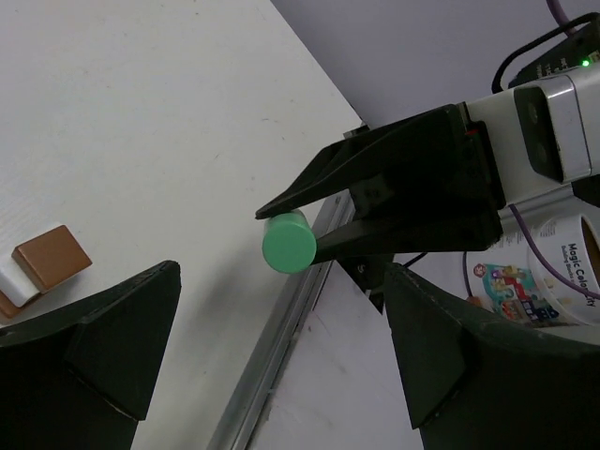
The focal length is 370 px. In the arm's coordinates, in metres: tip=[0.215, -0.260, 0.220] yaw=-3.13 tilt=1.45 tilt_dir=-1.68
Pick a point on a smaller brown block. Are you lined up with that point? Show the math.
Smaller brown block: at (52, 257)
Going straight down, the gripper lands at: (105, 346)
Error right in the picture ≈ -0.063 m
Error up in the picture ≈ 0.031 m
Picture right, in the arm's axes = (cos(yaw), sin(yaw)) = (cos(-3.13), sin(-3.13)) = (-1.000, -0.012)
Picture up, in the arm's axes = (-sin(yaw), cos(yaw)) = (0.012, -1.000)
Move = error right × picture right + error up × picture up = -0.063 × (-1.000, -0.012) + 0.031 × (0.012, -1.000) = (0.063, -0.030) m
New position = tip + move = (0.215, -0.260) + (0.063, -0.030) = (0.278, -0.290) m
Length of the move = √(0.063² + (-0.030)²) = 0.070 m
Lined up (within 0.02 m)? 0.070 ≥ 0.02, so no
